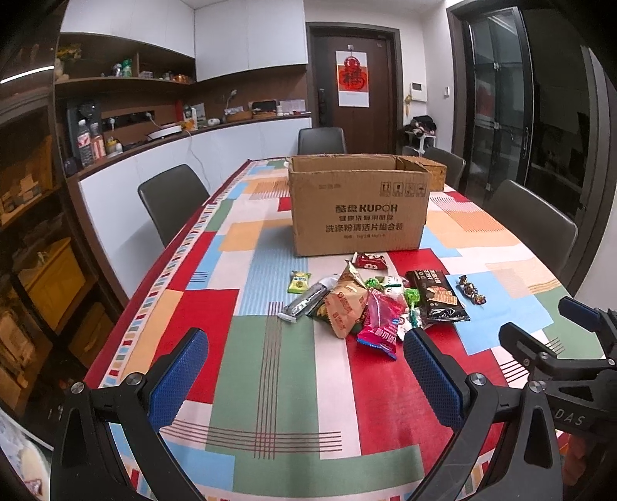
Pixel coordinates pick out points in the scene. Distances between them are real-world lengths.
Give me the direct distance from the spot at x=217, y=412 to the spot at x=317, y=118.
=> Close to 247 cm.
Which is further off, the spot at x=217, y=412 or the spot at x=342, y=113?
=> Farther: the spot at x=342, y=113
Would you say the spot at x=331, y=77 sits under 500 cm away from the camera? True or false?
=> True.
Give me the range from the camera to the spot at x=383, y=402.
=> Looks like 20 cm.
